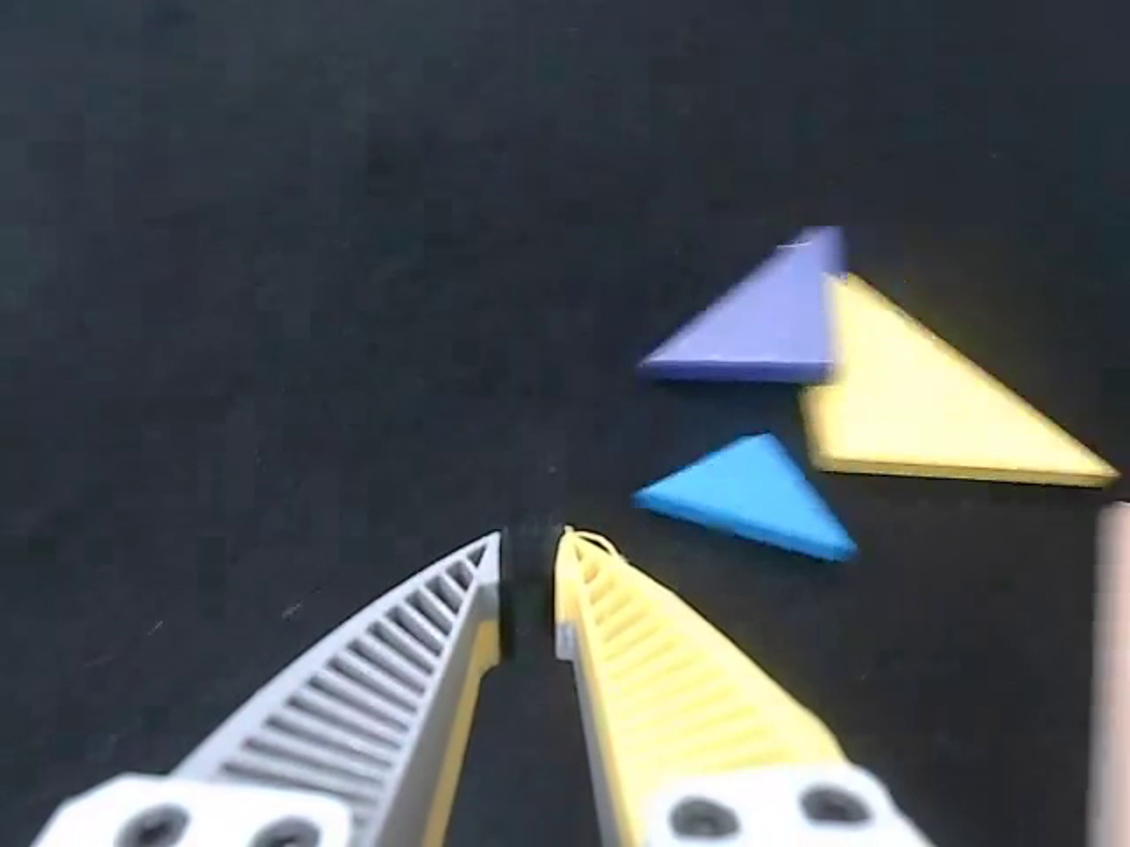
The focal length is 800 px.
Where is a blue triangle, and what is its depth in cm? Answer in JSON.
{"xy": [751, 496], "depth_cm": 18.8}
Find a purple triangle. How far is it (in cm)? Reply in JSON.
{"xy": [751, 318], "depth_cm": 20.8}
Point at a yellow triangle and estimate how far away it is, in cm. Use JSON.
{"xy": [919, 406], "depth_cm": 20.3}
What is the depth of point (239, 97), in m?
0.25
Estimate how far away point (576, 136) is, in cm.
25.4
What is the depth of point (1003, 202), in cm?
25.1
